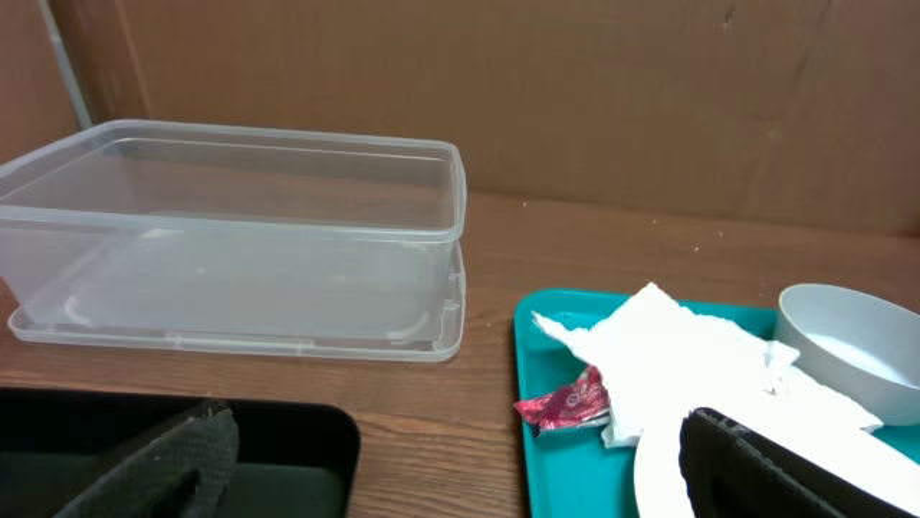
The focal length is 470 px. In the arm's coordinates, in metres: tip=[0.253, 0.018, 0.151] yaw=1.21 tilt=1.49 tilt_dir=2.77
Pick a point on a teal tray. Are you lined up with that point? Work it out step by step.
Teal tray: pixel (580, 474)
Where the gripper would land if it went straight down: below the image
Error right in the image ~ 0.085 m
Error up in the image ~ 0.103 m
Image right, in the arm's axes = (cos(yaw), sin(yaw)) = (cos(1.21), sin(1.21)) = (0.353, 0.936)
Image up, in the arm's axes = (-sin(yaw), cos(yaw)) = (-0.936, 0.353)
Move = error right * image right + error up * image up = 0.085 * (0.353, 0.936) + 0.103 * (-0.936, 0.353) = (-0.066, 0.116) m
Goal = tip + move = (0.253, 0.018) + (-0.066, 0.116) = (0.187, 0.134) m
Distance to move = sqrt((-0.066)**2 + 0.116**2) = 0.133 m
Lined up (within 0.02 m)? 0.133 >= 0.02, so no
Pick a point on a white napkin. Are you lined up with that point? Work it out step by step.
White napkin: pixel (672, 357)
Where the gripper would land if it went straight down: below the image
Error right in the image ~ 0.165 m
Error up in the image ~ 0.186 m
Image right, in the arm's axes = (cos(yaw), sin(yaw)) = (cos(1.21), sin(1.21)) = (0.353, 0.936)
Image up, in the arm's axes = (-sin(yaw), cos(yaw)) = (-0.936, 0.353)
Move = error right * image right + error up * image up = 0.165 * (0.353, 0.936) + 0.186 * (-0.936, 0.353) = (-0.116, 0.220) m
Goal = tip + move = (0.253, 0.018) + (-0.116, 0.220) = (0.137, 0.238) m
Distance to move = sqrt((-0.116)**2 + 0.220**2) = 0.249 m
Lined up (within 0.02 m)? 0.249 >= 0.02, so no
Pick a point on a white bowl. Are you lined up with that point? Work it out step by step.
White bowl: pixel (854, 331)
Where the gripper would land if it went straight down: below the image
Error right in the image ~ 0.338 m
Error up in the image ~ 0.232 m
Image right, in the arm's axes = (cos(yaw), sin(yaw)) = (cos(1.21), sin(1.21)) = (0.353, 0.936)
Image up, in the arm's axes = (-sin(yaw), cos(yaw)) = (-0.936, 0.353)
Move = error right * image right + error up * image up = 0.338 * (0.353, 0.936) + 0.232 * (-0.936, 0.353) = (-0.098, 0.398) m
Goal = tip + move = (0.253, 0.018) + (-0.098, 0.398) = (0.155, 0.416) m
Distance to move = sqrt((-0.098)**2 + 0.398**2) = 0.410 m
Lined up (within 0.02 m)? 0.410 >= 0.02, so no
